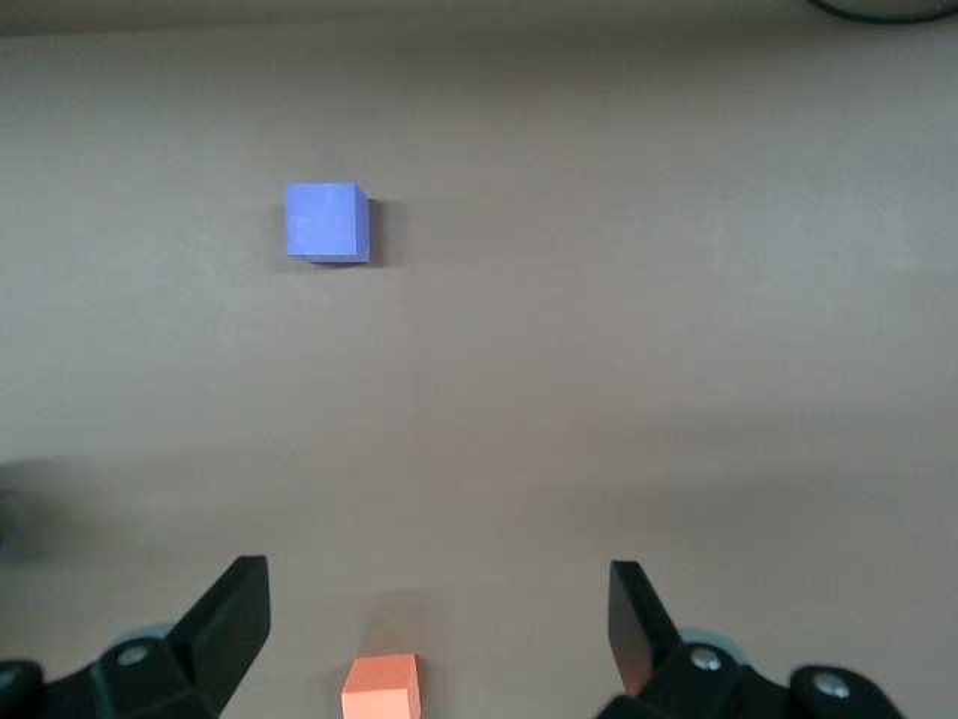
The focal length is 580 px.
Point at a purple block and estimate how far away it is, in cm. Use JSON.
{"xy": [325, 223], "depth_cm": 48.5}
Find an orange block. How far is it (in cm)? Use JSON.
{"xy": [382, 688], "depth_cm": 52.3}
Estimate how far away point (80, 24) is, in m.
0.530
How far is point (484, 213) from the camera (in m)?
0.544
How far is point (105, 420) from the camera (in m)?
0.555
